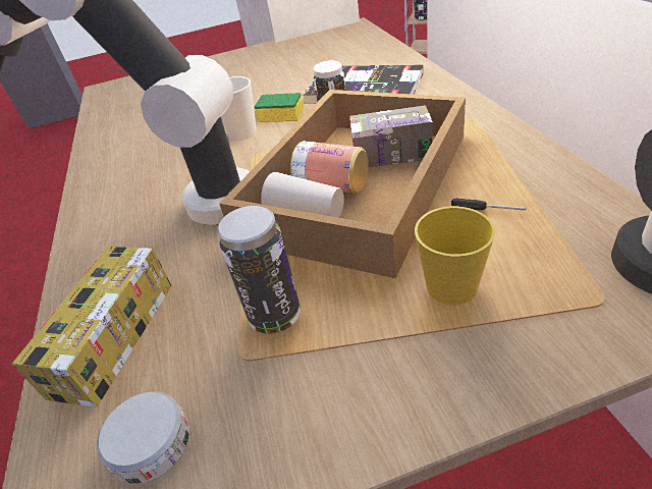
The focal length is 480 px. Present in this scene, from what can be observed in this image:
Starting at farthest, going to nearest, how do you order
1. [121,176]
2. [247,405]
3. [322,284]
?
[121,176] > [322,284] > [247,405]

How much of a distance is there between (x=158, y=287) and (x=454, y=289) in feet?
1.273

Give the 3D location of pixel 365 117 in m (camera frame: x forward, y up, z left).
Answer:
(0.828, 0.218, -0.067)

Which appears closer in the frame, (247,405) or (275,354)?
(247,405)

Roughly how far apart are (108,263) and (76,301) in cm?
6.6

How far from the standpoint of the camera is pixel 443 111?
84.9 cm

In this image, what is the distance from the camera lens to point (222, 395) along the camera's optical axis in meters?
0.537

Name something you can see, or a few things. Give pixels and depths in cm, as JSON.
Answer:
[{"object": "cup", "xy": [302, 195], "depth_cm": 70.4}, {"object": "can", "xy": [143, 437], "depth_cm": 47.2}, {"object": "sponge", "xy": [279, 107], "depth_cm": 101.1}, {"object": "screwdriver", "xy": [479, 205], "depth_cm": 70.5}]

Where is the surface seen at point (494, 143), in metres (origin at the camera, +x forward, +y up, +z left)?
(0.852, 0.179, -0.298)

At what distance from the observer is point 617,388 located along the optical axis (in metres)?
0.479

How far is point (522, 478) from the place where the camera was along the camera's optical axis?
46.97 inches

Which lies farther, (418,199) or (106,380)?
(418,199)

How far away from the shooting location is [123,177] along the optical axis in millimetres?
945

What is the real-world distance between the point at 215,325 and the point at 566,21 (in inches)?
37.59

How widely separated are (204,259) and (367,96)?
1.409 ft

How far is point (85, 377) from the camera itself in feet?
1.729

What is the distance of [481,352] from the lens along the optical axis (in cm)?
53.2

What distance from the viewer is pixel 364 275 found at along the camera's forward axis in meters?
0.644
